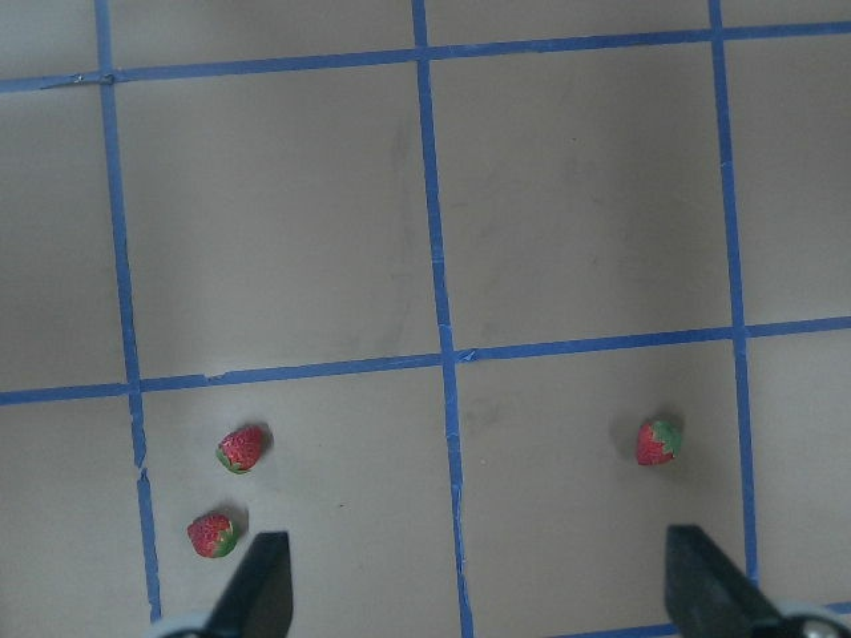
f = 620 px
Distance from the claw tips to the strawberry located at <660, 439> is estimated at 35 centimeters.
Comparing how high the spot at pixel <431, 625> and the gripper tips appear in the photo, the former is lower.
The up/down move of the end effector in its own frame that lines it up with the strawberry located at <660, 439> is 6 centimeters down.
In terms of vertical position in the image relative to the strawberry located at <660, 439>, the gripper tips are further down.
